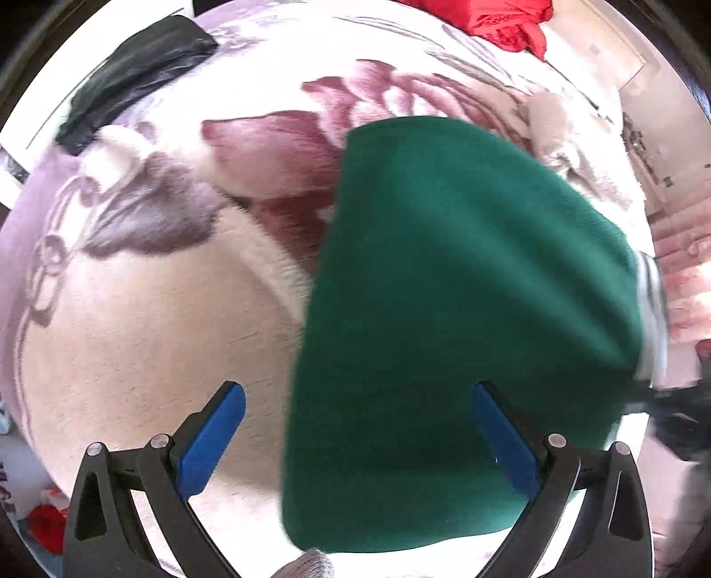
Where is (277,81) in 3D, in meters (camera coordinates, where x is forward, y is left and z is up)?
(0.229, 0.095, 0.254)

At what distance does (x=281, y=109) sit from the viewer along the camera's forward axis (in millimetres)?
219

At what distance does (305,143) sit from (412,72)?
0.760ft

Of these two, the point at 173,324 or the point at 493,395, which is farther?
the point at 173,324

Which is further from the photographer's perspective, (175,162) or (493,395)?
(175,162)

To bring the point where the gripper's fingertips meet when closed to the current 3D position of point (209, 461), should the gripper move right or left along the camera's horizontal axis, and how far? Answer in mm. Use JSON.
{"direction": "left", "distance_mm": 52}

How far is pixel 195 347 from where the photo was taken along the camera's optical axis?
0.545 feet

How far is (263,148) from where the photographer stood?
0.206 meters

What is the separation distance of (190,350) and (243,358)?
0.041 metres

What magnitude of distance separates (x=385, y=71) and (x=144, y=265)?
360 mm

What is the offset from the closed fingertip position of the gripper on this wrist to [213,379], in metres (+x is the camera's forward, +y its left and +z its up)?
(0.034, 0.101, -0.019)

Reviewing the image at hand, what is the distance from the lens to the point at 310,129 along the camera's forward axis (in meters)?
0.219

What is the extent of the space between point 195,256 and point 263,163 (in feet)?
0.319

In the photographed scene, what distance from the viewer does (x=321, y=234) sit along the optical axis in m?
0.199

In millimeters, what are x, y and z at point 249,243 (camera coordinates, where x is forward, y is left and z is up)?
(167, 73, 38)

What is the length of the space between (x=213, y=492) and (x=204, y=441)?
0.436 feet

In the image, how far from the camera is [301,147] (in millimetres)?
213

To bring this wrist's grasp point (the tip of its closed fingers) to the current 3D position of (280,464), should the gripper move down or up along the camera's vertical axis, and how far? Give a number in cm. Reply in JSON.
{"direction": "down", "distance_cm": 8.0}

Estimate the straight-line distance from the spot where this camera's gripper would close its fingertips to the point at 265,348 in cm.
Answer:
7.8

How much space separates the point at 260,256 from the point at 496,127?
36.6 centimetres

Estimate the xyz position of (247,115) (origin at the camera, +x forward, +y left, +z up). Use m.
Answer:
(0.212, 0.113, 0.188)

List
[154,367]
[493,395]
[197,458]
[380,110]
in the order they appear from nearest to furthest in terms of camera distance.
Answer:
1. [197,458]
2. [493,395]
3. [154,367]
4. [380,110]

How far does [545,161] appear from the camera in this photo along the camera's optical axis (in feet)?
0.901

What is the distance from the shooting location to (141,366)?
0.504ft

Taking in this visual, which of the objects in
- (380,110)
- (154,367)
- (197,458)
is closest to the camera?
(197,458)

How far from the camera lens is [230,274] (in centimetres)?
18.1

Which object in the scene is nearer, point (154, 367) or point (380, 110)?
point (154, 367)
